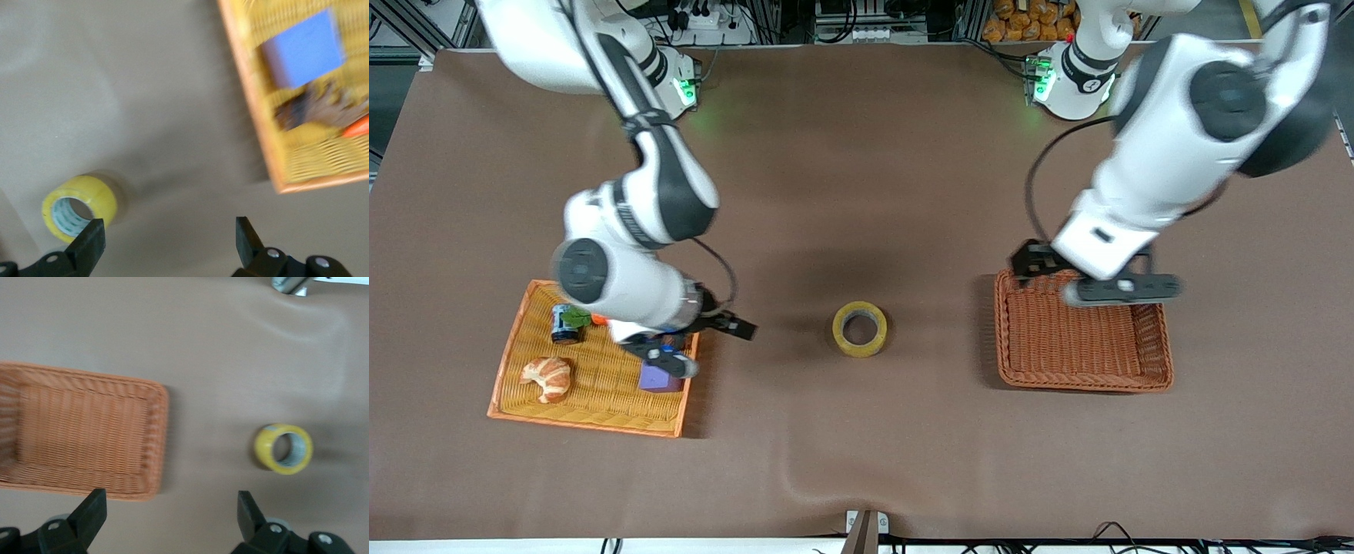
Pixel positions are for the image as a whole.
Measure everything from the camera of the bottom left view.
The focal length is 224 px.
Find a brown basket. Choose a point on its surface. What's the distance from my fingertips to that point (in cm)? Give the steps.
Where the fingertips would meet: pixel (172, 502), depth: about 16.4 cm
Brown basket: pixel (81, 426), depth: about 49.0 cm
Forward = object depth - fingertip depth = 49.0 - 16.4 = 32.6 cm
Right of the fingertips: about -22.2 cm
Down from the fingertips: about -4.3 cm
Distance = sqrt(forward^2 + right^2 + down^2) = sqrt(32.6^2 + (-22.2)^2 + (-4.3)^2) = 39.7 cm
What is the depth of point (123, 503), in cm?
50.9
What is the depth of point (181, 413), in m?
0.51
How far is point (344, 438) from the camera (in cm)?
54.9
